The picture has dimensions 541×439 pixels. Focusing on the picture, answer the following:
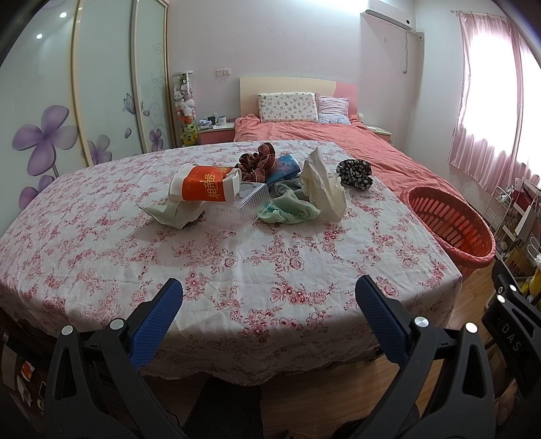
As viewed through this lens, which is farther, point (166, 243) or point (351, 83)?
point (351, 83)

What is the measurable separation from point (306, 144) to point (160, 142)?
1988 mm

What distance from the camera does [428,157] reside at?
90.84 inches

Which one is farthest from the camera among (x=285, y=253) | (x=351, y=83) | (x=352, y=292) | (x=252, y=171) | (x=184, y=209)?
(x=351, y=83)

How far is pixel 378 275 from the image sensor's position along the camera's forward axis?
217 mm

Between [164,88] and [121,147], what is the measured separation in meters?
1.17

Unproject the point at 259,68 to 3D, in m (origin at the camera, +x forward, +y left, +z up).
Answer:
(2.022, 0.117, 1.830)

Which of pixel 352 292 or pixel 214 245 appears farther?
pixel 214 245

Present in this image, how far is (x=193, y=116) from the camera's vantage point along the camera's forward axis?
6.999 ft

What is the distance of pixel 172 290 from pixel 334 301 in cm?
15.8

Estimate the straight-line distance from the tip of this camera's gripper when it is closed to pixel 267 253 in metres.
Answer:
0.12

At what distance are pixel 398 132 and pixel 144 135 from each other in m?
3.45

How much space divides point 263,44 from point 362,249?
2.67m

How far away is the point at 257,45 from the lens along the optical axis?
1842 millimetres

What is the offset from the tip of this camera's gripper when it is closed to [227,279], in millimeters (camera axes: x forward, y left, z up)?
(86, 46, -29)

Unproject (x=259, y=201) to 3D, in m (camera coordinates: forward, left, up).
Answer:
(0.299, 0.014, 0.026)

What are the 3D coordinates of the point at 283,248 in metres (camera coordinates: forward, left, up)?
(0.256, -0.018, -0.034)

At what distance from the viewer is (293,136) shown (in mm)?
1671

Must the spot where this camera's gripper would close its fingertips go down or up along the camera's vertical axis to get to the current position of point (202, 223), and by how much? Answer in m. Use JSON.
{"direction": "up", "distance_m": 0.031}

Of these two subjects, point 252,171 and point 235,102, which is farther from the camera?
point 235,102

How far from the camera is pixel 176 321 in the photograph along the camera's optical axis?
0.561ft

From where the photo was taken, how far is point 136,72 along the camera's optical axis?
1169mm

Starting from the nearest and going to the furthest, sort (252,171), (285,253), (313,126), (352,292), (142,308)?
(142,308), (352,292), (285,253), (252,171), (313,126)

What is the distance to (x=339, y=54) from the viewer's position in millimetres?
1951

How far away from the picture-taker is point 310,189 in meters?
0.31

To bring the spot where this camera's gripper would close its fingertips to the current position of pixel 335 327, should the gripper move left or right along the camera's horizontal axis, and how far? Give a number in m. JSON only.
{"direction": "right", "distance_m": 0.066}

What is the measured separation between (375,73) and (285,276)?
3185 mm
